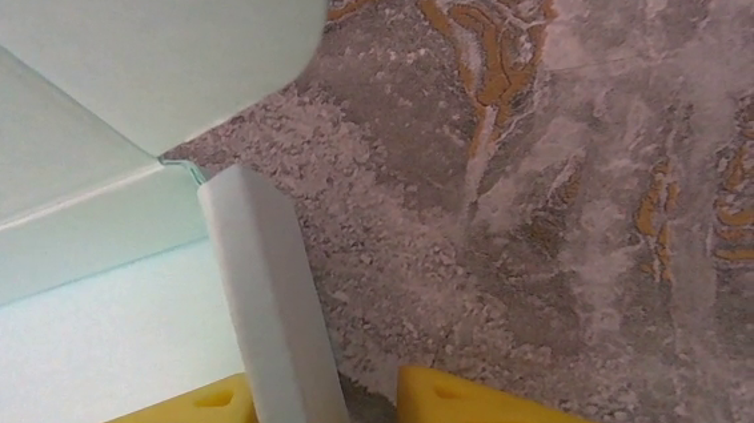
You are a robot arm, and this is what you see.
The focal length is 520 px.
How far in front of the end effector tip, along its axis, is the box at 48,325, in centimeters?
3.3 centimeters
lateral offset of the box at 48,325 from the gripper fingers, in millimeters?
left by 71 millimeters
